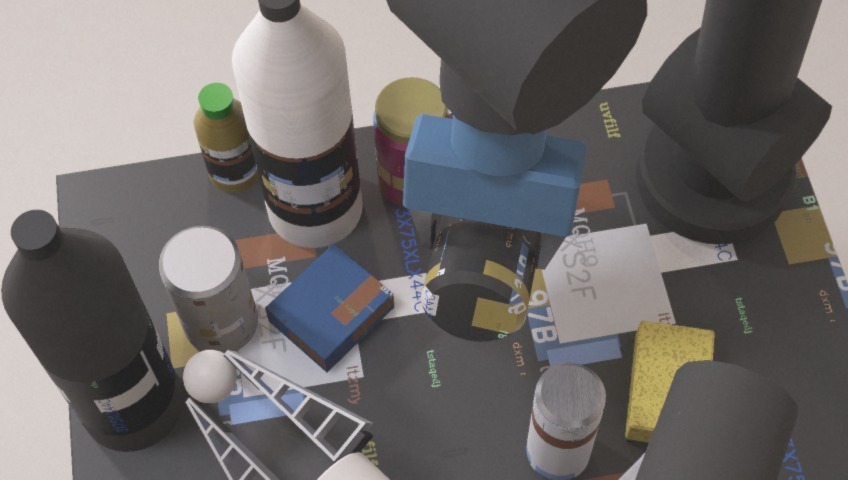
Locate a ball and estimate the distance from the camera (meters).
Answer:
(209, 376), 0.978 meters

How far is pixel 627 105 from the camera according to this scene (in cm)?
128.2

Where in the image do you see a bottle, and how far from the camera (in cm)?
(224,139), 116.6 cm

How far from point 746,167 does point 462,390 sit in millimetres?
303

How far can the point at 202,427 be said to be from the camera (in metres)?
0.986

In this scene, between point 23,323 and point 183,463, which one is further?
point 183,463

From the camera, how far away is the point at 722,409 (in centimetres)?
69.8

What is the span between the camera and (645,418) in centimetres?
109.2

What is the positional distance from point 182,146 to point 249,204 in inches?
40.42

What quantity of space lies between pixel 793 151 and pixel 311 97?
0.417 metres

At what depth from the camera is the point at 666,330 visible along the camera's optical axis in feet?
3.703

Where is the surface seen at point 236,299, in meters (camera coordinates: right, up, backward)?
(-0.154, -0.049, -1.093)

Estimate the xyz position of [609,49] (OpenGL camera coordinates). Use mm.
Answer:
(110, 113, -789)

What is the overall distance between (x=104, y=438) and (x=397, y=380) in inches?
9.84

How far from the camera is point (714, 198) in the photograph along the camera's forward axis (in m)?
1.191

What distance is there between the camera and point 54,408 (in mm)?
2009

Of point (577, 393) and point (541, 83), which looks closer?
point (541, 83)

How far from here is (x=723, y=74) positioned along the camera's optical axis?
1.029 m
